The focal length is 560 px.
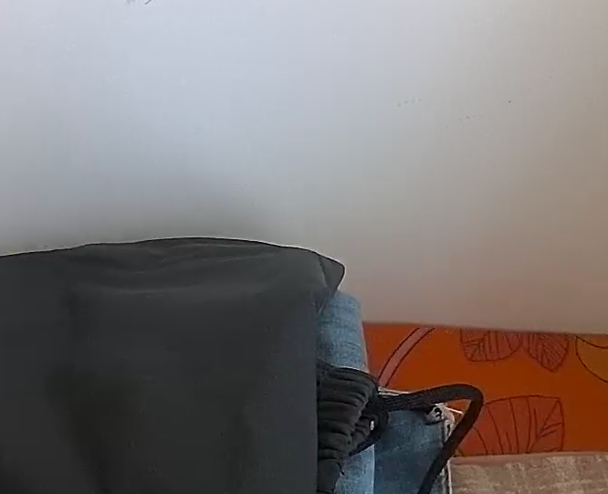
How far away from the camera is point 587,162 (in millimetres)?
251

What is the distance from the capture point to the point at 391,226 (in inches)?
11.02

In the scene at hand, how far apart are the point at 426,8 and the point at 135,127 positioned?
13.9 centimetres

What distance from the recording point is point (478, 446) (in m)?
0.254

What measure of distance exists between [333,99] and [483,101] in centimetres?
6.6

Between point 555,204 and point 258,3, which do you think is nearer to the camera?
point 258,3

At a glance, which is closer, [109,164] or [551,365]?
[109,164]

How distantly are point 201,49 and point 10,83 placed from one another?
94 mm

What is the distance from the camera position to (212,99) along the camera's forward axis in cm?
24.4

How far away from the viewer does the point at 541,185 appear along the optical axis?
10.24 inches

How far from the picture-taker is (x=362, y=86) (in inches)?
9.41

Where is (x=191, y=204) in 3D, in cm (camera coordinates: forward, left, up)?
(27.5, 5.5, 2.2)

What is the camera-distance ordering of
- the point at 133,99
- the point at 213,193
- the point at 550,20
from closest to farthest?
the point at 550,20 → the point at 133,99 → the point at 213,193

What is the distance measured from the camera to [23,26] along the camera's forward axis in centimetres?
22.1

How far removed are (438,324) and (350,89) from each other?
0.149 meters

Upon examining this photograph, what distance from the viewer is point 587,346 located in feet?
1.026

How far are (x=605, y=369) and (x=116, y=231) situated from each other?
0.289 metres

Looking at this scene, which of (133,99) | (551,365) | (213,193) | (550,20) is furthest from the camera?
(551,365)

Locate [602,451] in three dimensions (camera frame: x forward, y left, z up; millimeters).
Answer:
(241, -153, -95)

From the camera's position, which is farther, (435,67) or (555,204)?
(555,204)

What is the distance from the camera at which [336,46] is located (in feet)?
0.752

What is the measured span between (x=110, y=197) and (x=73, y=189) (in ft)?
0.067

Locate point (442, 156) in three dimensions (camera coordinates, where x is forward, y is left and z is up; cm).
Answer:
(25.6, -6.4, 4.4)
